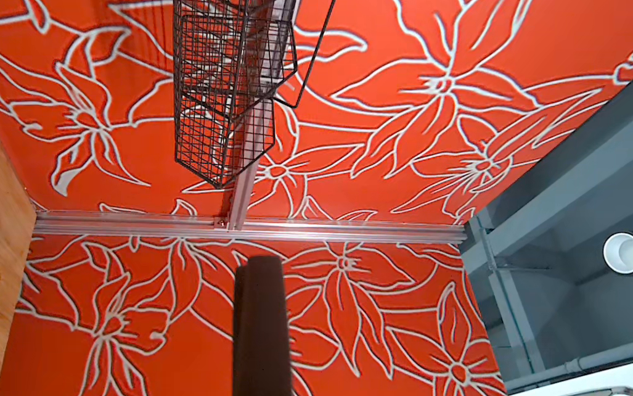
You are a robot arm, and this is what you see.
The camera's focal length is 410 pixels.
distance from camera to point 148,33: 506 mm.
point 183,222 depth (from camera): 853 mm.
point 243,205 or point 232,50 in front: Point 232,50.
point 144,224 depth estimate: 827 mm.
point 241,190 depth estimate: 766 mm.
camera depth of point 77,178: 700 mm.
